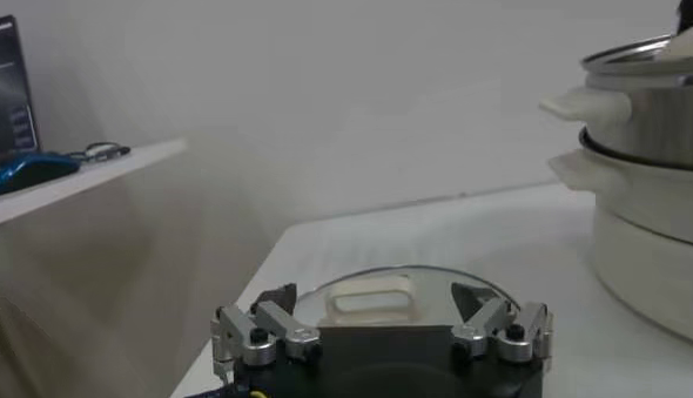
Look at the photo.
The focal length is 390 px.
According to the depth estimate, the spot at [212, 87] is 707 mm from the camera.
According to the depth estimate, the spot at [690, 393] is 256 mm from the camera.
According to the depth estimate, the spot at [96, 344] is 966 mm from the camera.
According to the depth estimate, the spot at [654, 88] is 252 mm from the camera.
